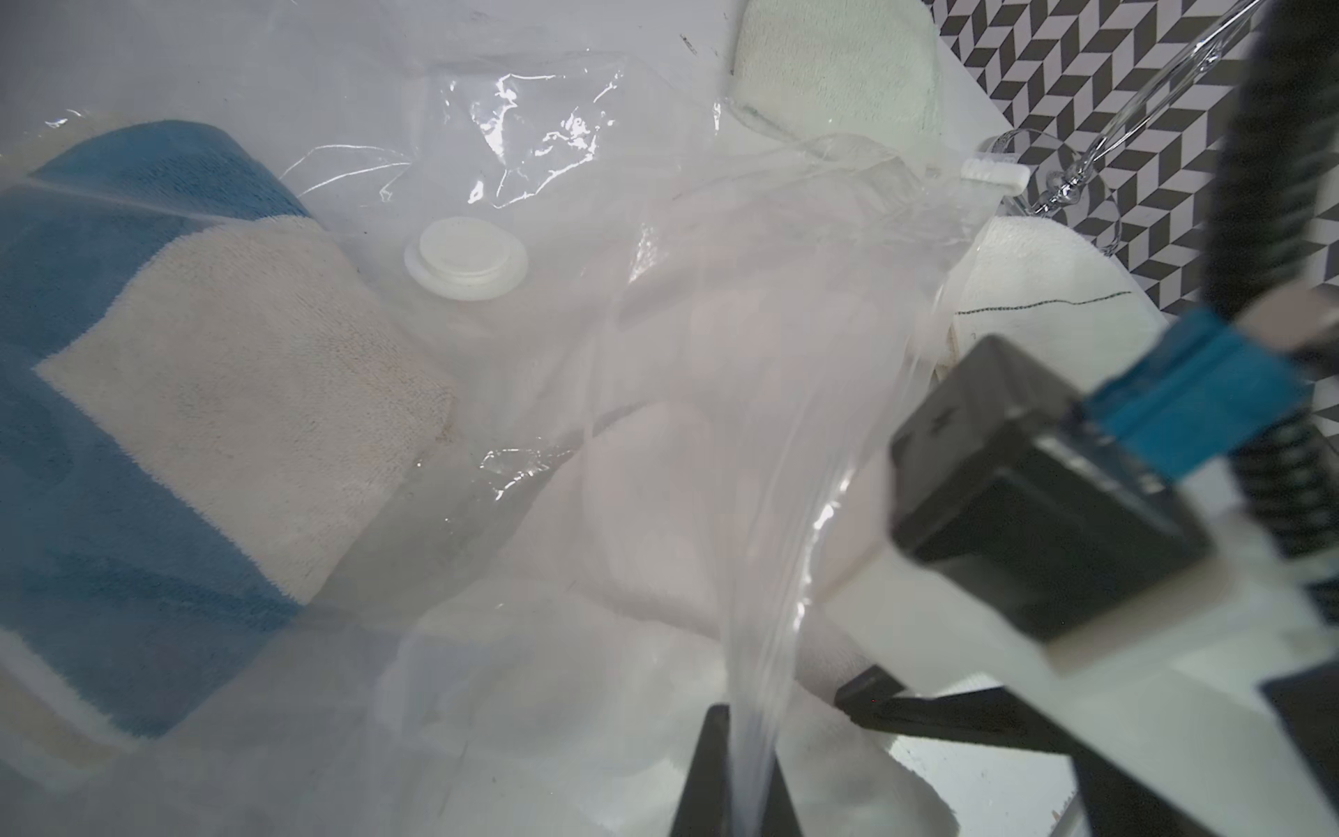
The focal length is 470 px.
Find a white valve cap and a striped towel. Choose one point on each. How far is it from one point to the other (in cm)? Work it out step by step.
White valve cap: at (466, 259), depth: about 22.0 cm
Striped towel: at (145, 405), depth: about 13.5 cm
Difference across the image: about 8.6 cm
Depth difference = 22.0 - 13.5 = 8.5 cm
Total distance = sqrt(difference across the image^2 + depth difference^2) = sqrt(8.6^2 + 8.5^2) = 12.1 cm
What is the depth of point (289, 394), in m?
0.16
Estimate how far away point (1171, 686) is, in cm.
7.3
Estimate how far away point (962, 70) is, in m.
0.52
